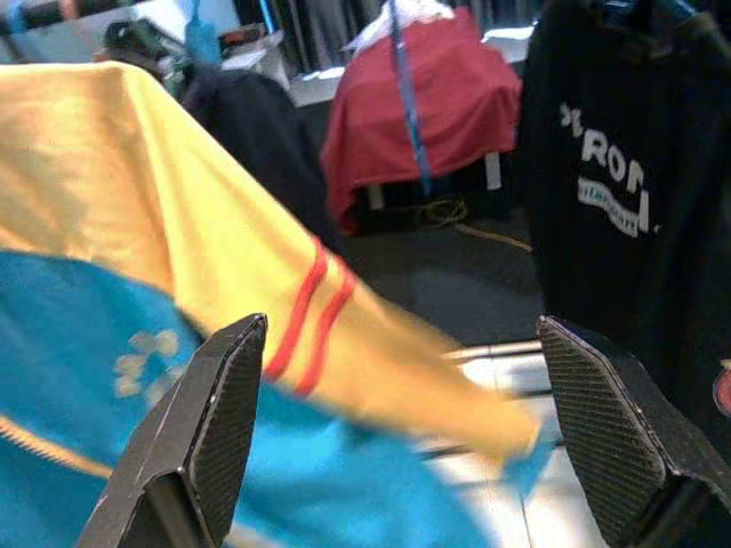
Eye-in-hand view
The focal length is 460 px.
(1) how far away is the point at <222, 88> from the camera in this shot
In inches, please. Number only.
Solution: 20.3
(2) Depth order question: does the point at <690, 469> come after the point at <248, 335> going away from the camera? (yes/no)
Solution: no
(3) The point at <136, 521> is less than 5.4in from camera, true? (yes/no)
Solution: yes
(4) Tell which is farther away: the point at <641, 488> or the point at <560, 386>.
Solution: point at <560, 386>
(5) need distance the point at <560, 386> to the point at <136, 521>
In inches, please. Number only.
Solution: 3.4
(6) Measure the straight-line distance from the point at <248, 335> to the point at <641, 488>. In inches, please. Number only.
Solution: 2.9
